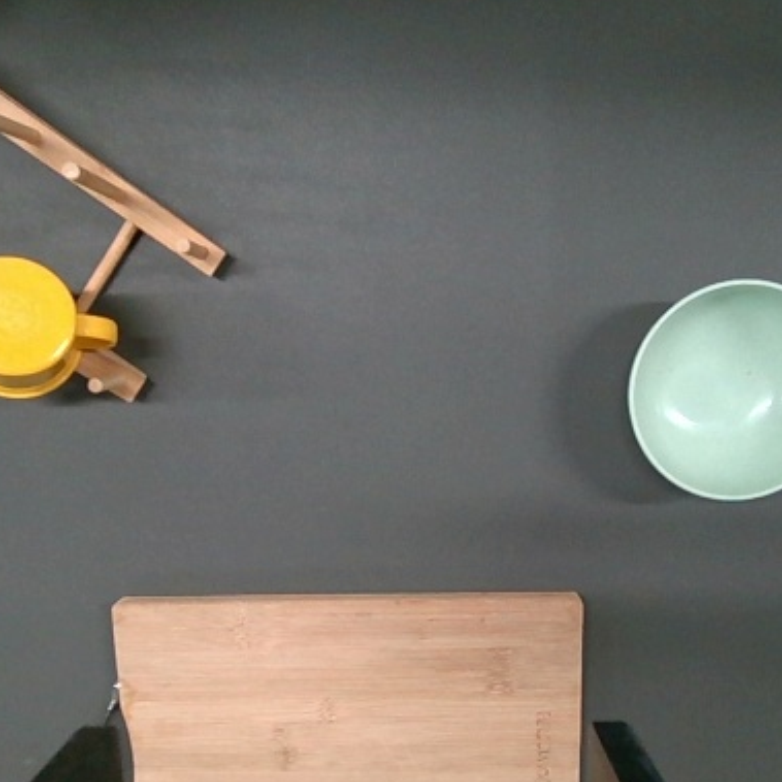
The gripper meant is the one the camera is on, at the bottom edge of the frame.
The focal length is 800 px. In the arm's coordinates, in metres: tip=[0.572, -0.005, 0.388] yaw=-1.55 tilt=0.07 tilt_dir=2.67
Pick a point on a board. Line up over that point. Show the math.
Board: at (341, 747)
Going straight down, the gripper lands at: (413, 476)
Error right in the image ≈ -0.055 m
Error up in the image ≈ -0.196 m
Image right, in the arm's axes = (cos(yaw), sin(yaw)) = (cos(-1.55), sin(-1.55)) = (0.021, -1.000)
Image up, in the arm's axes = (-sin(yaw), cos(yaw)) = (1.000, 0.021)
Move = error right × image right + error up × image up = -0.055 × (0.021, -1.000) + (-0.196) × (1.000, 0.021) = (-0.197, 0.051) m
Goal = tip + move = (0.572, -0.005) + (-0.197, 0.051) = (0.375, 0.046) m
Length of the move = √((-0.197)² + 0.051²) = 0.203 m
Lined up to begin with (within 0.02 m)? 0.203 ≥ 0.02, so no
